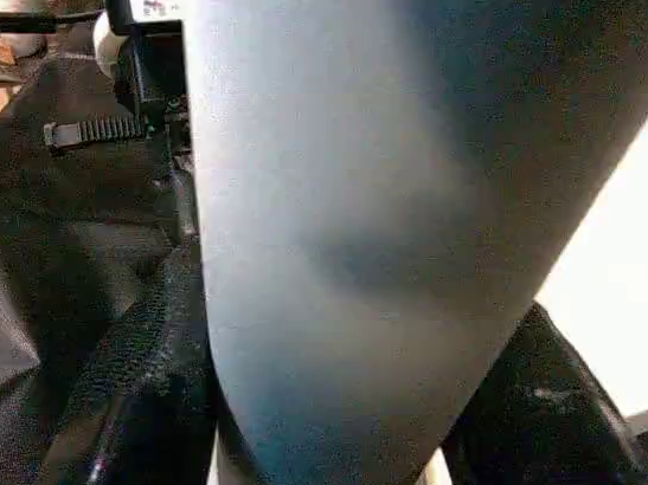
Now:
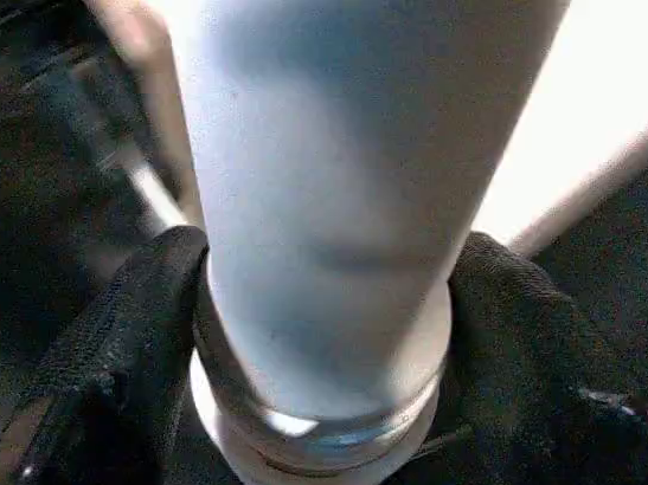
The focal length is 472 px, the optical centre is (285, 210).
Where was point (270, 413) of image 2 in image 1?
out of view
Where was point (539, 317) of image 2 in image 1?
on the gripper
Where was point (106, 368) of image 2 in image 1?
on the gripper
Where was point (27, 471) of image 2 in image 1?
on the gripper
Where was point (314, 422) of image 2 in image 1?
out of view
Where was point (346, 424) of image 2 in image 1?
out of view
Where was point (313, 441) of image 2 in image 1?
out of view
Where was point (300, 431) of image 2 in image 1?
out of view
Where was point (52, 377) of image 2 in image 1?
on the gripper
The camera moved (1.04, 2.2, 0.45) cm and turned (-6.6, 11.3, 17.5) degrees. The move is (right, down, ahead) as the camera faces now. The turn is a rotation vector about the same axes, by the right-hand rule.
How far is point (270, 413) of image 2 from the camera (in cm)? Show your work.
In image 1: out of view, so can't triangulate
Depth by eye ≈ 8.2 cm
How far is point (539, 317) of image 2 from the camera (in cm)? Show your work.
In image 1: it moves with the camera, so can't triangulate
Depth by eye ≈ 6.4 cm
